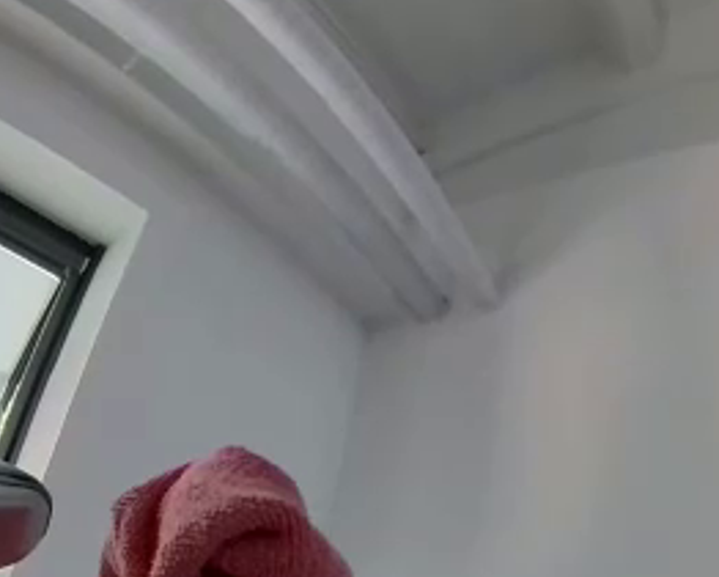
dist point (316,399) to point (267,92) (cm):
96.0
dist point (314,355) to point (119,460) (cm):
80.9
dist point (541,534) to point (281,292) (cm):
103.9
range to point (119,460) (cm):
75.0
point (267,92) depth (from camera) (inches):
40.1
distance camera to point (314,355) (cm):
146.0
